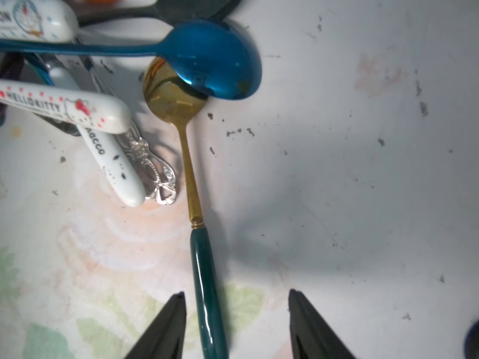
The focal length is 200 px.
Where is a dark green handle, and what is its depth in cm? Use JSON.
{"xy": [212, 332], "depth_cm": 12.2}
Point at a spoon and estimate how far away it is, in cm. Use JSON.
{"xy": [174, 101], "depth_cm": 11.5}
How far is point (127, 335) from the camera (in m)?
0.13
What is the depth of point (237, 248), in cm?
12.8
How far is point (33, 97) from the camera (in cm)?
9.2
